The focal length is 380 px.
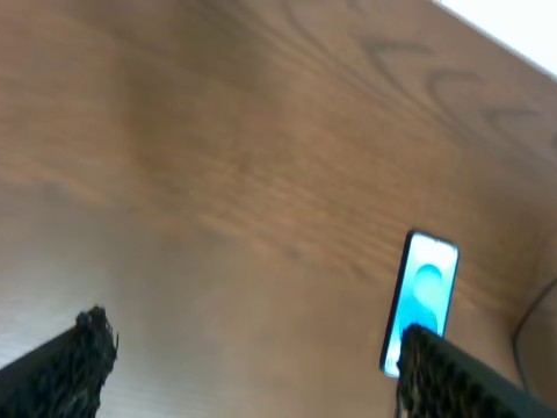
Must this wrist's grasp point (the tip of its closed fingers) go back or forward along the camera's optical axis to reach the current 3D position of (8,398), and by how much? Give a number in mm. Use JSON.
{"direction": "back", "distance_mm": 36}

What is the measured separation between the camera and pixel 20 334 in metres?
0.28

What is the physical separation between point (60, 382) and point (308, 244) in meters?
0.32

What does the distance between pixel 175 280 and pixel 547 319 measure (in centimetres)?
51.7

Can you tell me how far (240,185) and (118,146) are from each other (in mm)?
114

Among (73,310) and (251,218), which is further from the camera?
(251,218)

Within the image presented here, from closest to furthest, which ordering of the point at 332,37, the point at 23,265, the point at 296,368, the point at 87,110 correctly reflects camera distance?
the point at 23,265, the point at 87,110, the point at 296,368, the point at 332,37

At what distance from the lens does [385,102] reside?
1.448 feet

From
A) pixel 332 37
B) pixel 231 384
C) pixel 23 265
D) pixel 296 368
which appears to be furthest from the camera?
pixel 332 37

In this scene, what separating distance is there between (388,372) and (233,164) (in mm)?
279

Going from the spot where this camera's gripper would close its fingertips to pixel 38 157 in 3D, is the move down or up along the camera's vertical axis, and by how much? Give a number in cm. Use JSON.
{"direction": "up", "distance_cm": 7.5}

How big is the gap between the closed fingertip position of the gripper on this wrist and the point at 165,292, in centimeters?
25.1

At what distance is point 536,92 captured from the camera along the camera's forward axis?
0.56 m

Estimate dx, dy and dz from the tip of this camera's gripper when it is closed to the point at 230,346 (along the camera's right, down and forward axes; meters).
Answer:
(-0.038, 0.094, 0.252)

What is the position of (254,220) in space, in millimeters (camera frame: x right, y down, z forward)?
(-23, 11, 364)

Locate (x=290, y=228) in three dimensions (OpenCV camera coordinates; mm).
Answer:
(12, 19, 381)

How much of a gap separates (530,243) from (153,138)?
1.687ft

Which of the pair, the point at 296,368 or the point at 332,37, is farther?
the point at 332,37

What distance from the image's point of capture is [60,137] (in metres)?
0.30

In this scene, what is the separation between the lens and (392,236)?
17.12 inches

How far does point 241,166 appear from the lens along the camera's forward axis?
362mm

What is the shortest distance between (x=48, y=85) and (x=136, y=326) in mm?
212

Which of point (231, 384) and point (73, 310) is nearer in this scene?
point (73, 310)

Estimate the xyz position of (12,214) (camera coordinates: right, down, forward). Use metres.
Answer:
(-0.206, 0.004, 0.279)

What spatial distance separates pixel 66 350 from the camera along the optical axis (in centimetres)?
7.7

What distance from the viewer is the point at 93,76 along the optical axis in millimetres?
309

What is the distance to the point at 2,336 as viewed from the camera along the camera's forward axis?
10.69 inches
